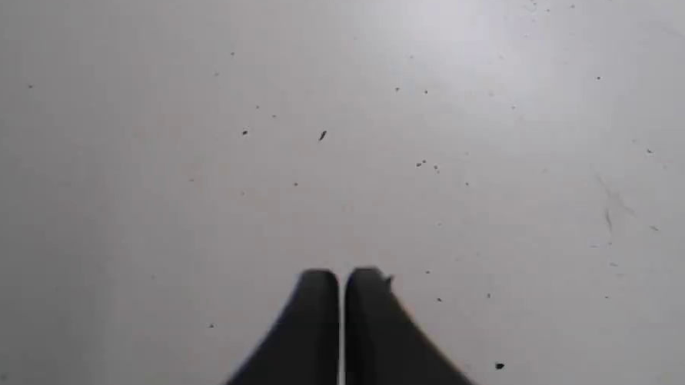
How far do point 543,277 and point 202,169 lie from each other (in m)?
0.132

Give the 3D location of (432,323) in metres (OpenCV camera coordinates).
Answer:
(0.032, 0.047, 0.252)

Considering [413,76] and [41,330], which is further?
[413,76]

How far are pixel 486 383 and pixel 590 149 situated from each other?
0.323 feet

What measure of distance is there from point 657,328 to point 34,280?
223 millimetres

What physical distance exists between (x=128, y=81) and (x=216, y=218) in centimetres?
6.1

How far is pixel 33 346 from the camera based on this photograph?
0.233 metres

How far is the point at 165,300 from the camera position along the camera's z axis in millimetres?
241

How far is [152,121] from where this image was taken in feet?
0.825

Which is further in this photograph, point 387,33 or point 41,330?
point 387,33

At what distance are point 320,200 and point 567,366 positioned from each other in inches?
4.23

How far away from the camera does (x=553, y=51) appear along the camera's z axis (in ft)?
0.913

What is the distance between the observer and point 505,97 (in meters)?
0.272

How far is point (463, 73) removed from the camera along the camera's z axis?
0.272m

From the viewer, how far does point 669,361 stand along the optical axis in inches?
10.31

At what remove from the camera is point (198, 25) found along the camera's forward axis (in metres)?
0.260

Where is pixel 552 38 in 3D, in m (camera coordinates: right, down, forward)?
(0.085, -0.062, 0.280)

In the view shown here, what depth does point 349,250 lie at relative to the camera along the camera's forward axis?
0.253 m

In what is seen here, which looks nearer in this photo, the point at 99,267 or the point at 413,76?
the point at 99,267

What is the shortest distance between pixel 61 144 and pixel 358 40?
4.59 inches

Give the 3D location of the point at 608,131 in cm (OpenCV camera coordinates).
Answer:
(10.5, -2.4, 27.5)
